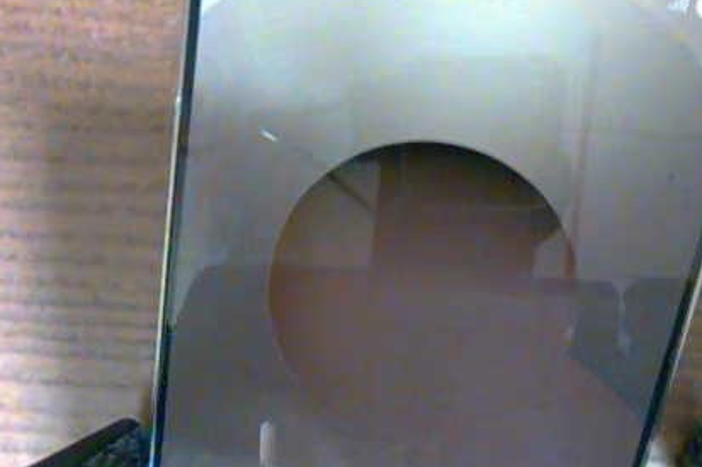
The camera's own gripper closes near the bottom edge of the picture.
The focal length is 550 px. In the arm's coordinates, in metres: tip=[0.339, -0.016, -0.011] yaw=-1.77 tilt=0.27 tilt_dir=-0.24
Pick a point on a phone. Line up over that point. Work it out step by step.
Phone: at (464, 112)
Where the gripper would land: (420, 453)
Error right in the image ≈ 0.006 m
Error up in the image ≈ 0.057 m
Image right, in the arm's axes = (cos(yaw), sin(yaw)) = (cos(-1.77), sin(-1.77)) = (-0.198, -0.980)
Image up, in the arm's axes = (-sin(yaw), cos(yaw)) = (0.980, -0.198)
Move = error right · image right + error up · image up = 0.006 · (-0.198, -0.980) + 0.057 · (0.980, -0.198) = (0.055, -0.017) m
New position = tip + move = (0.339, -0.016) + (0.055, -0.017) = (0.394, -0.033) m
Length of the move = √(0.055² + (-0.017)²) = 0.058 m
Lined up before moving (within 0.02 m)? 0.058 ≥ 0.02, so no
